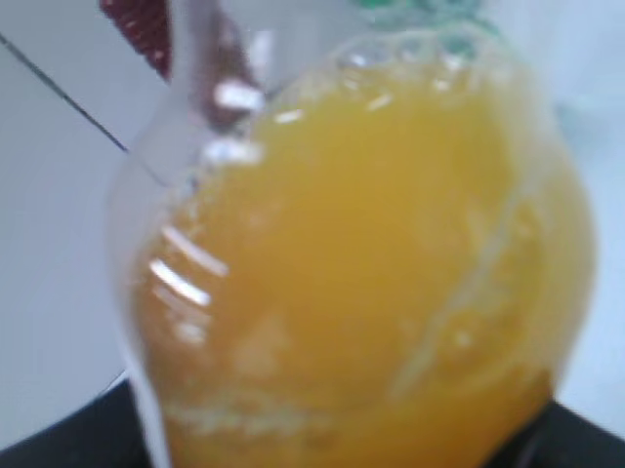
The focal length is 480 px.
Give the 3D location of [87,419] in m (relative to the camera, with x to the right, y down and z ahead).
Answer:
(-0.034, 0.030, 0.073)

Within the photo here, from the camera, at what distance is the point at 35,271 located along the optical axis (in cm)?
36.0

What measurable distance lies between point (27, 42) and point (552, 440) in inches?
14.42

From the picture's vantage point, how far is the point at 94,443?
0.07 m

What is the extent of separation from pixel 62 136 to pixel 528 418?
35.3cm

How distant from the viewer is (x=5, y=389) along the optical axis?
35.9cm

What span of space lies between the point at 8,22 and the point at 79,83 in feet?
0.17

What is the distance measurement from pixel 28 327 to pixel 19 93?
0.17 meters

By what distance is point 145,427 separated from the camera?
7.1 centimetres

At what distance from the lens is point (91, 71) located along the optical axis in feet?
1.11

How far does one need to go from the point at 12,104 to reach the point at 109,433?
32.7 centimetres

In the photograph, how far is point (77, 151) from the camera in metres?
0.35

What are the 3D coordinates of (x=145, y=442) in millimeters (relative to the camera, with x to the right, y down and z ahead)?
(-24, 32, 69)

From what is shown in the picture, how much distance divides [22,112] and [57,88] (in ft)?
0.09

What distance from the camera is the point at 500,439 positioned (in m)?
0.07

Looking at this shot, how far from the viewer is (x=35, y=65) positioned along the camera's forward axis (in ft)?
1.06

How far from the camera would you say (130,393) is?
81mm

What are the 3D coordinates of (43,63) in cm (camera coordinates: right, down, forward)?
(-18.2, -10.5, 32.5)
